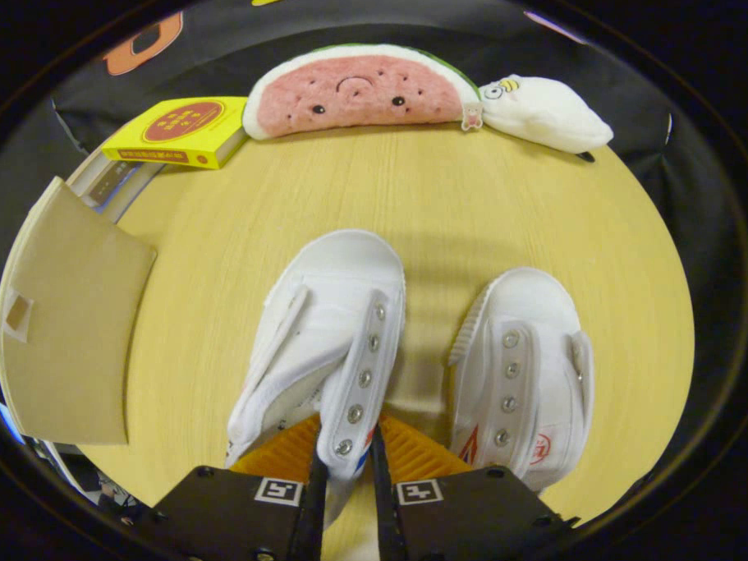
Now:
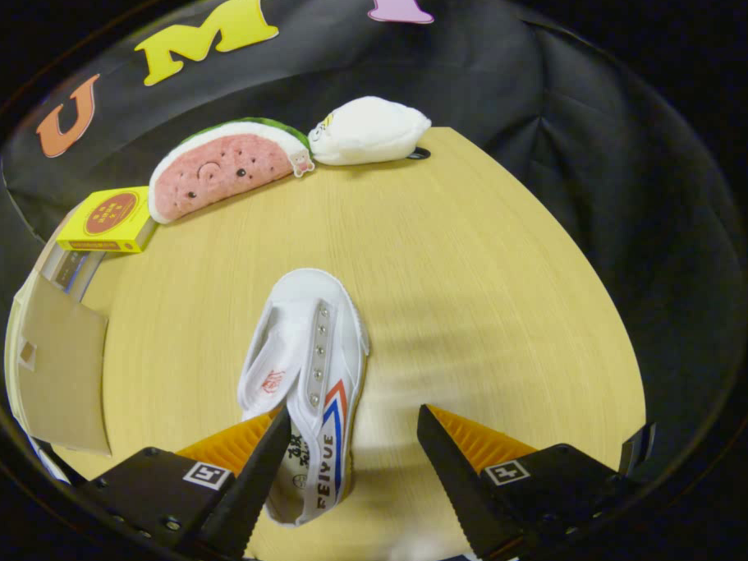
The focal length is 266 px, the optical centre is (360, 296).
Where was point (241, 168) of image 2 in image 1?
[401, 96]
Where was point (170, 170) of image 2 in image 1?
[295, 74]
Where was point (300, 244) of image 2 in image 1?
[486, 219]
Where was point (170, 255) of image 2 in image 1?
[267, 181]
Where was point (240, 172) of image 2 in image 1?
[398, 101]
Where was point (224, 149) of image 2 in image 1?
[384, 68]
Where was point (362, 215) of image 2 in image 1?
[549, 207]
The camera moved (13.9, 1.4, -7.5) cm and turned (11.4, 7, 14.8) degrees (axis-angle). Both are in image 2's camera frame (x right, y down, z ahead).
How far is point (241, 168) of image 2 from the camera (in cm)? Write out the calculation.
In image 1: (401, 96)
Lens distortion: too large to triangulate
Estimated depth ≈ 33.3 cm
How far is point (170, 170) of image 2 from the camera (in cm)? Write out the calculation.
In image 1: (295, 74)
Lens distortion: too large to triangulate
Estimated depth ≈ 29.0 cm
